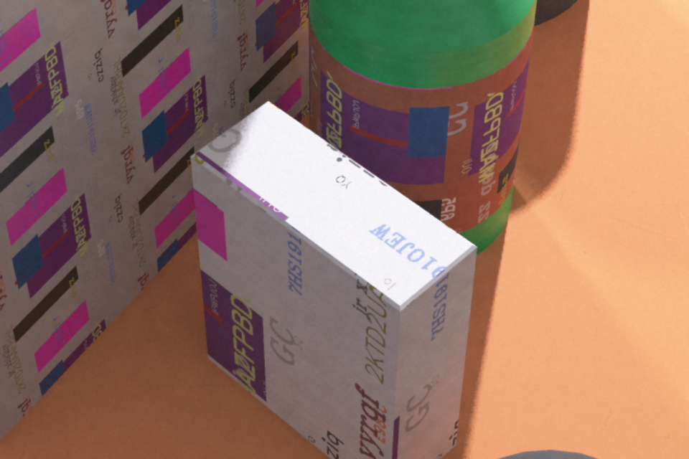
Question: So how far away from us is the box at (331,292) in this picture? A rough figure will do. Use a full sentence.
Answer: The camera's distance to the box at (331,292) comes out to 40 cm.

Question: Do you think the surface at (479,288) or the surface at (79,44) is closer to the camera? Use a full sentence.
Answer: Between the surface at (479,288) and the surface at (79,44), the one more in the foreground is the surface at (79,44).

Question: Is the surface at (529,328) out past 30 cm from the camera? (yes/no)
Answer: yes

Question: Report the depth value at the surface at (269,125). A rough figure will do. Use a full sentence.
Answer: The camera sees the surface at (269,125) at a depth of 42 cm.

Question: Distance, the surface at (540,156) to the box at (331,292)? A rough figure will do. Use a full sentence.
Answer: From the surface at (540,156) to the box at (331,292) it is 15 cm.

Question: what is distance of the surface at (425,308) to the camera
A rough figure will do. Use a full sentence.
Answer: The surface at (425,308) has a depth from the camera of 39 cm.

